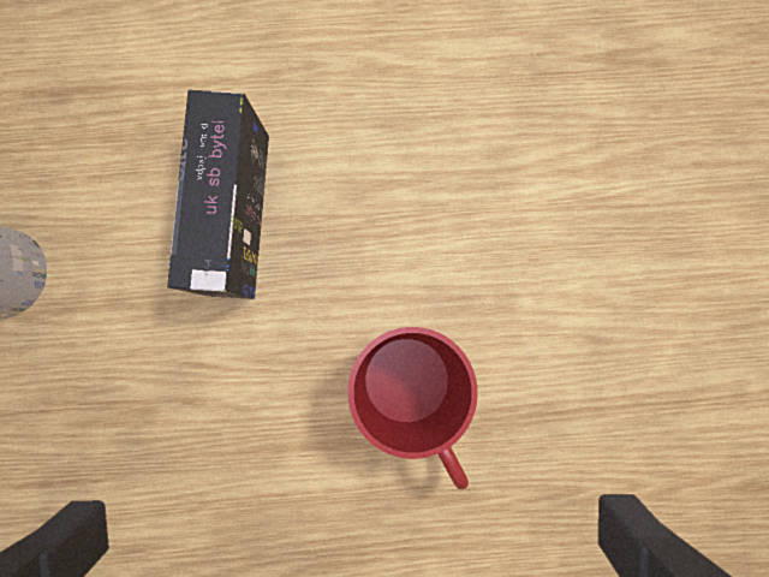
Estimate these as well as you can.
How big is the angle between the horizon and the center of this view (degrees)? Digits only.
85
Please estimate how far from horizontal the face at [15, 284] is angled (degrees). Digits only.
89
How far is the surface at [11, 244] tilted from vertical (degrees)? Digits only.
1
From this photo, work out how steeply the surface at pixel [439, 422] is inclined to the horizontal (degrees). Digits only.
86
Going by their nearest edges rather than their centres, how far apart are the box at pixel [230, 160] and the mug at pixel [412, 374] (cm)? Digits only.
9.6
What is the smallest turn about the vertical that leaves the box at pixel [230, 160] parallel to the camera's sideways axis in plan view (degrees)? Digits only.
86
